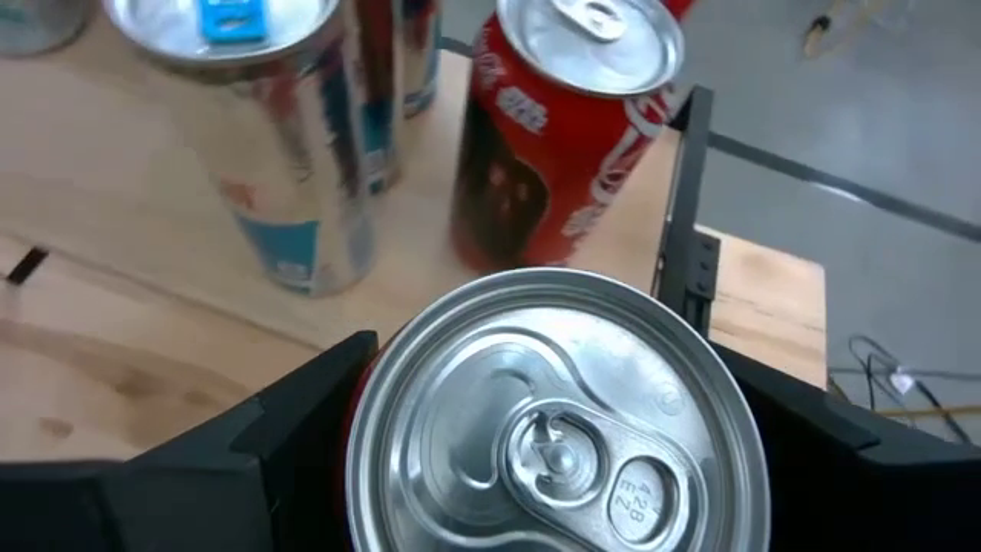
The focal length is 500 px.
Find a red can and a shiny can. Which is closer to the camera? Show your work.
Red can: pixel (577, 59), depth ≈ 13.8 cm
Shiny can: pixel (42, 23), depth ≈ 25.0 cm
Comparison: 13.8 < 25.0
Answer: red can
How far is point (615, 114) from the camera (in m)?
0.141
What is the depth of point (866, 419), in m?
0.066
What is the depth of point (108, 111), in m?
0.254
